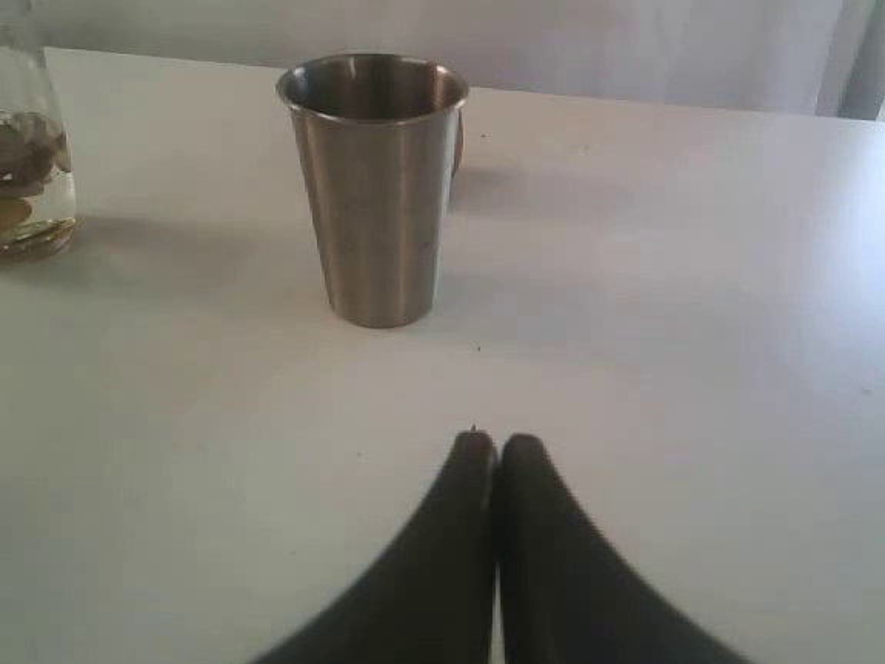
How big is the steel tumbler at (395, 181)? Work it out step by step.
Physical span: about 13.7 cm
Endpoints: (364, 55), (427, 312)
Span in the image = sqrt((427 - 364)^2 + (312 - 55)^2) = 265 px
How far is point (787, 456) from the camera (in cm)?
34.2
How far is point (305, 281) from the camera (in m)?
0.442
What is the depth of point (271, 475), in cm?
32.0
